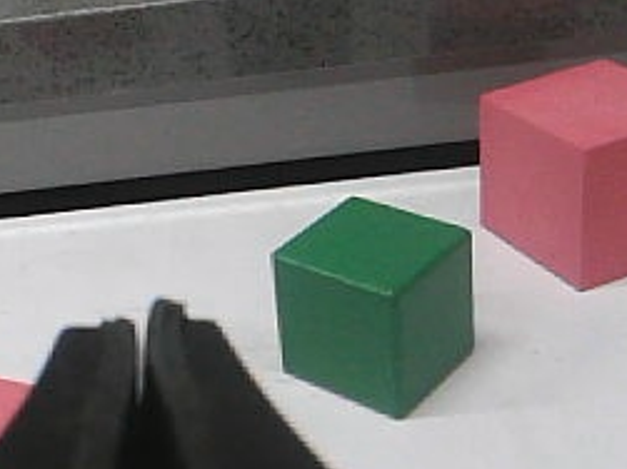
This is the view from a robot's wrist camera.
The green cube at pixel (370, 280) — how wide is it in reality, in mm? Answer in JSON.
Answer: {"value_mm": 65}
